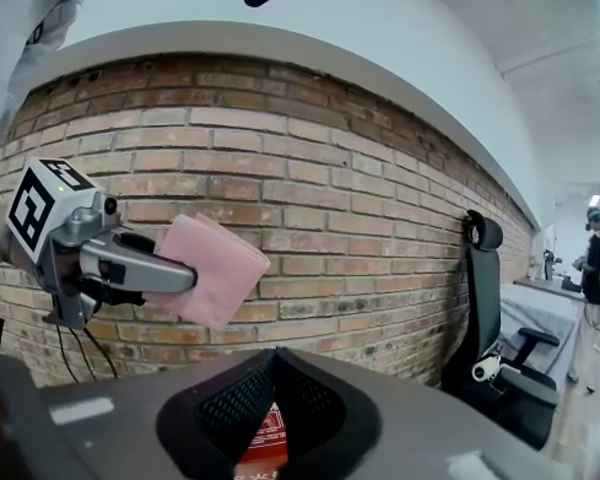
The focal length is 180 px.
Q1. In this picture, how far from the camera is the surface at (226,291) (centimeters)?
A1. 16.9 centimeters.

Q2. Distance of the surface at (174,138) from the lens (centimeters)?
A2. 35.3 centimeters.

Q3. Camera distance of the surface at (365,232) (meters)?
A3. 0.536 meters.

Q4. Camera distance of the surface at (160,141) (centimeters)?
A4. 34.1 centimeters.

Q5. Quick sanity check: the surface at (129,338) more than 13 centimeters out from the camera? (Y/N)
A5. Y.

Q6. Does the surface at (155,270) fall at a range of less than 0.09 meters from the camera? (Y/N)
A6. N.

